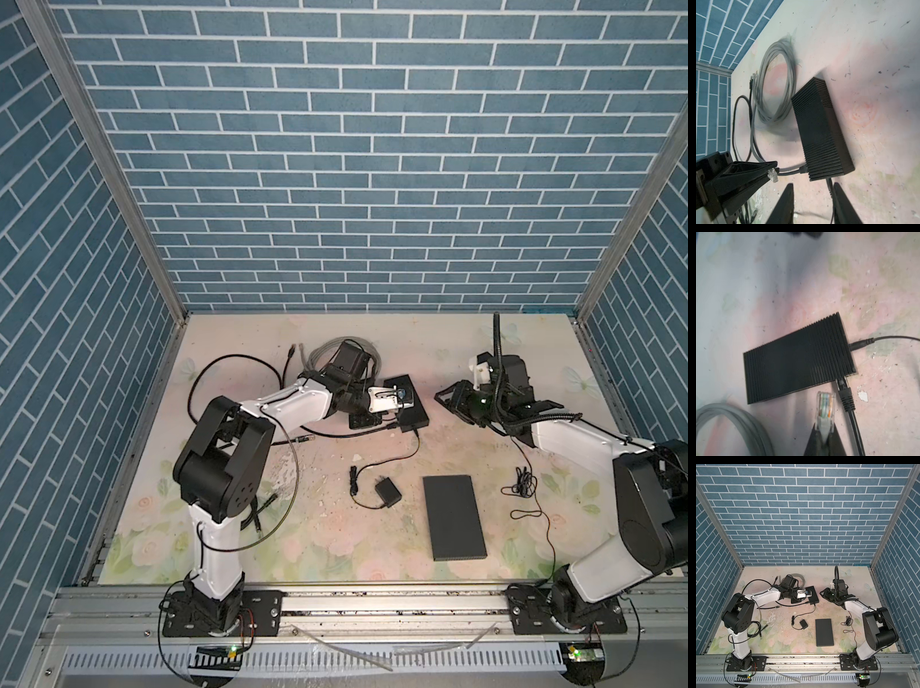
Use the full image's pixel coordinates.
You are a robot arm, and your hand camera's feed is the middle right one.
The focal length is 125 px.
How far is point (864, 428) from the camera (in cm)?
14.0
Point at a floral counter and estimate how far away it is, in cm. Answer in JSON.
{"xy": [901, 290], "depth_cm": 15.3}
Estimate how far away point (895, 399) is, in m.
0.136
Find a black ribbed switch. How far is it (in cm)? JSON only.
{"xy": [796, 363], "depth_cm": 15.2}
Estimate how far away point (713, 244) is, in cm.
30.0
